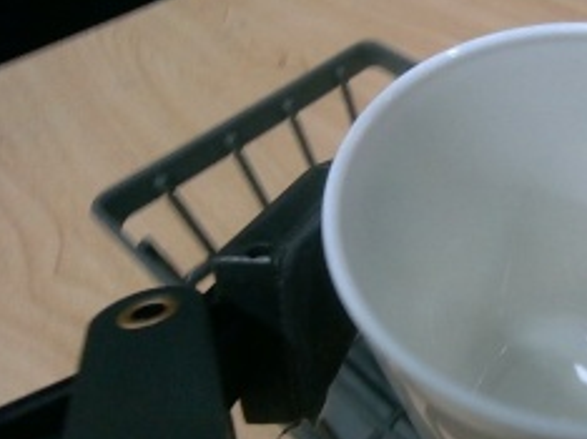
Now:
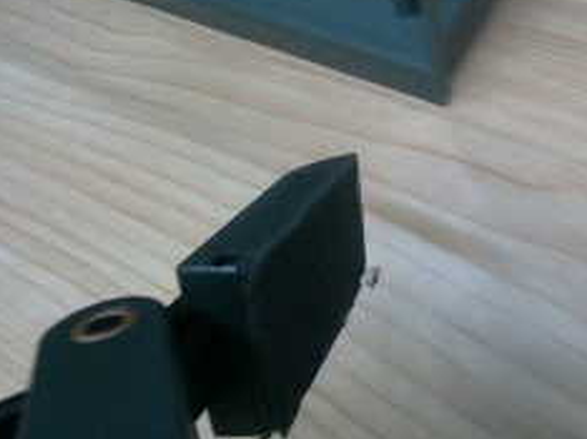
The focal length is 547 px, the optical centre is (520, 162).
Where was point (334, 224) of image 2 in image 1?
on the gripper
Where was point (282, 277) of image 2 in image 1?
on the gripper
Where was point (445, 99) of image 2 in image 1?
out of view
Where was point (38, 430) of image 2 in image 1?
on the gripper
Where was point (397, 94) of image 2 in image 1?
out of view
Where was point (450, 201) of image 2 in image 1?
out of view
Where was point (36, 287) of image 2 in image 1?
out of view
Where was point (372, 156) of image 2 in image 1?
out of view
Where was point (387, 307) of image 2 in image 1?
out of view
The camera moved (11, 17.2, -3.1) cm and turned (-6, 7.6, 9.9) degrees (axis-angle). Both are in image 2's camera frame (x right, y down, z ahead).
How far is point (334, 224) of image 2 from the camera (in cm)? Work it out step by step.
Same point in image 1: it moves with the camera, so can't triangulate
Estimated depth ≈ 8.2 cm
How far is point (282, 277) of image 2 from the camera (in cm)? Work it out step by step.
Same point in image 1: it moves with the camera, so can't triangulate
Estimated depth ≈ 6.8 cm
